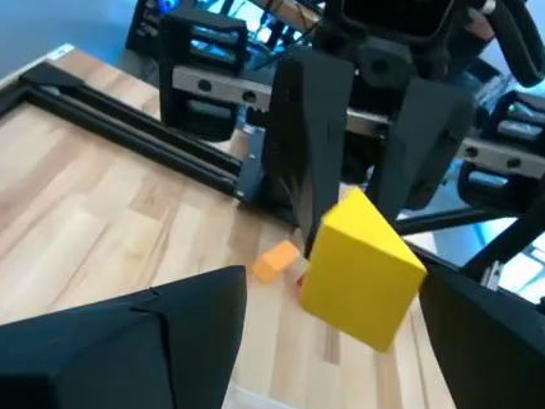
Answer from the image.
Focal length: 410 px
* **nearer item, the surface at (492, 334) vs the surface at (339, 207):** the surface at (492, 334)
* **depth of the surface at (377, 372):** 51 centimetres
* **true distance the surface at (252, 240) to the surface at (492, 334):** 51 centimetres
* **camera distance the surface at (120, 29) minus the surface at (222, 55):** 248 centimetres
* **shallower of the surface at (252, 240) and the surface at (343, 232):** the surface at (343, 232)
